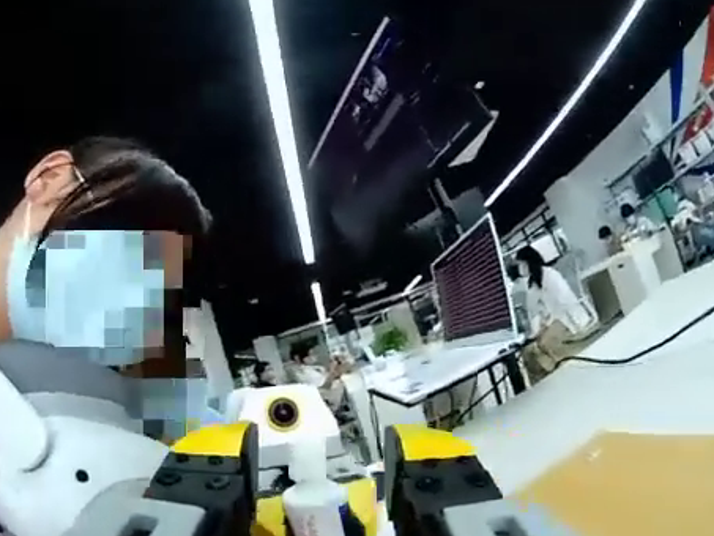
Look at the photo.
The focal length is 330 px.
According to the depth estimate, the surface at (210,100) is 2.11 m from the camera.
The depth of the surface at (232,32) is 1.67 m.
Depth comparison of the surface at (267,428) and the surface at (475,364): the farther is the surface at (475,364).
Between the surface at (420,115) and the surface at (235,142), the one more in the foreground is the surface at (420,115).
